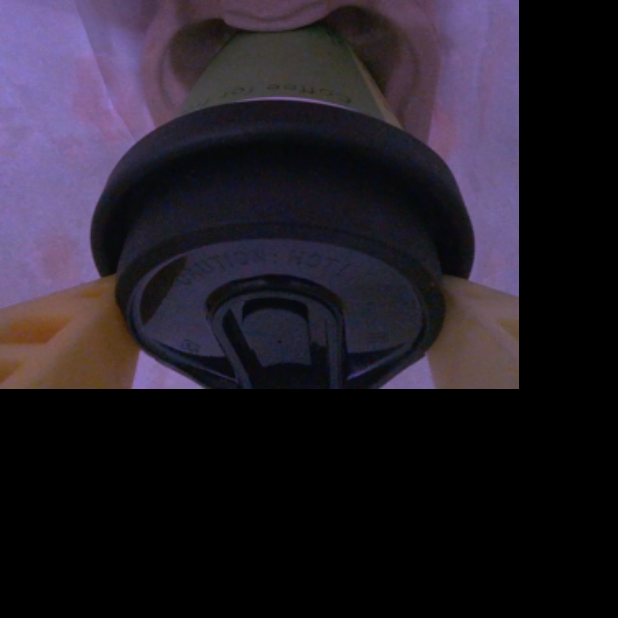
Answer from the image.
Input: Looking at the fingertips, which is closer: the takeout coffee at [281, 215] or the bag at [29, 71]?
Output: I'd say the takeout coffee.
